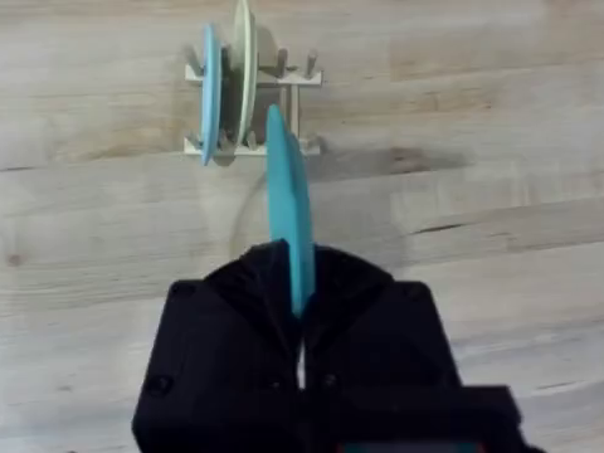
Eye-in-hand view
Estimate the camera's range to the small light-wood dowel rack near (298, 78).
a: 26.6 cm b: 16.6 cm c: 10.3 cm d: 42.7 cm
d
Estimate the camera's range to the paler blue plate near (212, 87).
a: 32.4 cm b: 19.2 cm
a
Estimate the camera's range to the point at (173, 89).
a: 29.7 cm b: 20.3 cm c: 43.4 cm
c
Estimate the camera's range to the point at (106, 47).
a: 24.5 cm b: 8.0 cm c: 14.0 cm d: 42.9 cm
d
